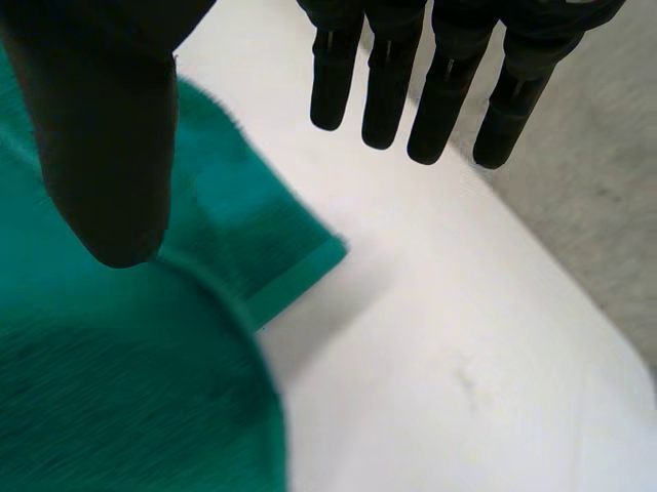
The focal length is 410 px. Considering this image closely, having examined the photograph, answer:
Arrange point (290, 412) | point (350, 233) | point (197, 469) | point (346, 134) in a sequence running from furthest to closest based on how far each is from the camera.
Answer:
point (346, 134)
point (350, 233)
point (290, 412)
point (197, 469)

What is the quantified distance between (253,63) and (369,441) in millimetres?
346

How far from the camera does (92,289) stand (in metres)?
0.178

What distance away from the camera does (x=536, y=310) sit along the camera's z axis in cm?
44.4

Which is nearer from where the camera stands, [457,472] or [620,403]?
[457,472]

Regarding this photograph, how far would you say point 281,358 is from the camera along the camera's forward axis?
0.216 metres

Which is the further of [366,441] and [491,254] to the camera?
[491,254]

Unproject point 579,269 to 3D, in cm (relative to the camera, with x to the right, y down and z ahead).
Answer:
(37.0, 3.8, 58.4)

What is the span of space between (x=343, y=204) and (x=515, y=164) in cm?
37.4

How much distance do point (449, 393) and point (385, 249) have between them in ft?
0.392

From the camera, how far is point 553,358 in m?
0.398

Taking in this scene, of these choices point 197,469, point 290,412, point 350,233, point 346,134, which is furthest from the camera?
point 346,134

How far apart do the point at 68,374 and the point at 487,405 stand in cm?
26.6

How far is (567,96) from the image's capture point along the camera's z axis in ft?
1.737

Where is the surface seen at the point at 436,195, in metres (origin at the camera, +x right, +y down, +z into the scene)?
(0.129, -0.055, 0.468)

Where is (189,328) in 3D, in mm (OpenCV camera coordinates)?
(-65, 41, 193)

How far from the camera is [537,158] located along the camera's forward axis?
1.873 feet

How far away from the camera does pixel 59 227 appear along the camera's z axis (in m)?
0.186

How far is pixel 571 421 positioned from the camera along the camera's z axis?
1.137 ft

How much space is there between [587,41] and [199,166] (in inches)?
20.30

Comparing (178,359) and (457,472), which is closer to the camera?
(178,359)

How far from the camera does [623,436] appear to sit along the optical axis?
38.8cm

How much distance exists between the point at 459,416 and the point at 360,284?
0.110 metres
